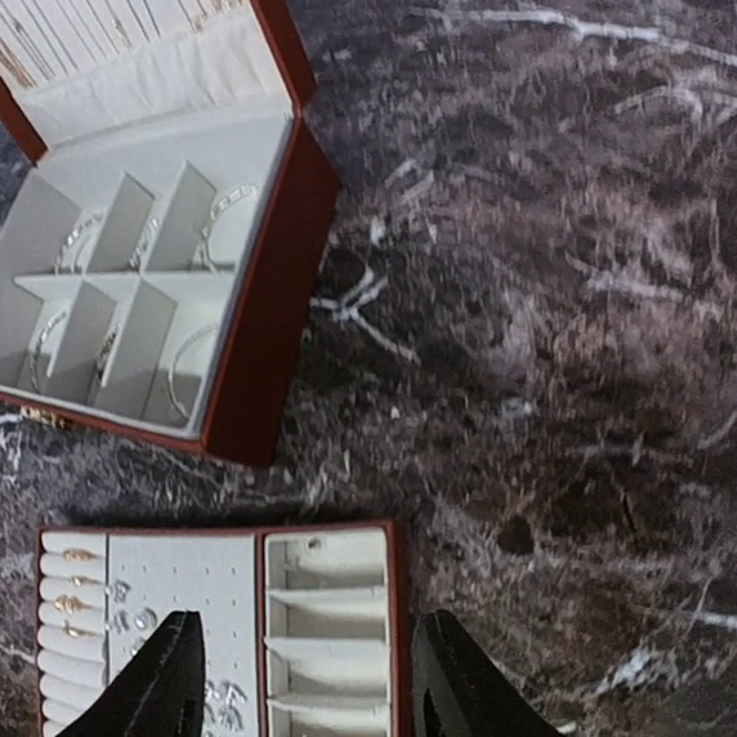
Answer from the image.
1. how much left or right till im lined up with the lid near [69, 69]
Reply in plain English.
The off-center distance of the lid near [69, 69] from the gripper centerline is 153 millimetres left.
2. What is the vertical displacement of the lid near [69, 69] from the gripper axis in the gripper's frame? Reply in plain English.
In the gripper's frame, the lid near [69, 69] sits relative to its pointing line, up or down, at 141 millimetres up.
3. How far in front of the end effector tip, along its axis, is the lid near [69, 69]? Reply in plain English.
The fingertips would draw even with the lid near [69, 69] after a forward move of 269 millimetres.
